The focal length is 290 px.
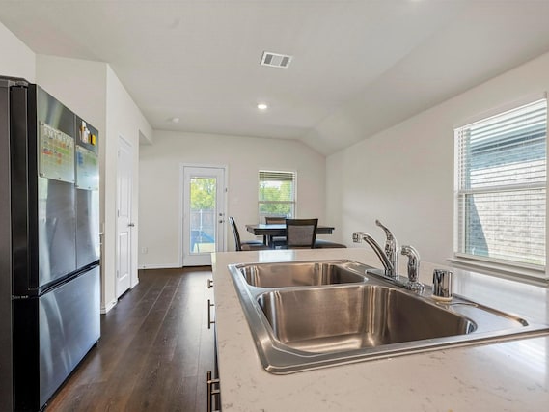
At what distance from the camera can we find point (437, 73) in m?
2.71

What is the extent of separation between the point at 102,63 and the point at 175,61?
2.44ft

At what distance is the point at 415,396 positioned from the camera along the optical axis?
423mm

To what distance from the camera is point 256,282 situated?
143 cm

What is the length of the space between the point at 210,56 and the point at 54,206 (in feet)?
6.56

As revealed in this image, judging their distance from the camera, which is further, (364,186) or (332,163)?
(332,163)

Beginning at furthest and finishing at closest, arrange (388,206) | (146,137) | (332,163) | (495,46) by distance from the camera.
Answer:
(332,163), (146,137), (388,206), (495,46)

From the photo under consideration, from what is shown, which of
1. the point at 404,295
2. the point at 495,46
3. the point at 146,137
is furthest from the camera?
the point at 146,137

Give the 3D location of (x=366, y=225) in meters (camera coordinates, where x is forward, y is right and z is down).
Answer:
(4.72, 1.54, 0.32)

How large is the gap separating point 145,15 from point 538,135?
10.7 feet

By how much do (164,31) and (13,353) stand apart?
2462 mm

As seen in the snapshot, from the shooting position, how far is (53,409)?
162 cm

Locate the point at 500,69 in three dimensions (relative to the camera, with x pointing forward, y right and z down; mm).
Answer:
(2380, 1946, -1171)

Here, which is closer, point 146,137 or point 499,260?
point 499,260

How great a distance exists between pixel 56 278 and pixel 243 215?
13.5 feet

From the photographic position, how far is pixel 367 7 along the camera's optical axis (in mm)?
2089

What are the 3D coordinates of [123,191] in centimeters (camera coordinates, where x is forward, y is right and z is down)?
(371, -189, -18)

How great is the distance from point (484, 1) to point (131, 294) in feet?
14.8

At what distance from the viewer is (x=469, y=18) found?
81.7 inches

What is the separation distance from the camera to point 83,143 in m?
2.09

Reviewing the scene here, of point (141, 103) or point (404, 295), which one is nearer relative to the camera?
point (404, 295)

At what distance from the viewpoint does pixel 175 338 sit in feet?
8.12

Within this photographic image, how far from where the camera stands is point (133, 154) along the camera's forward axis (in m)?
4.08
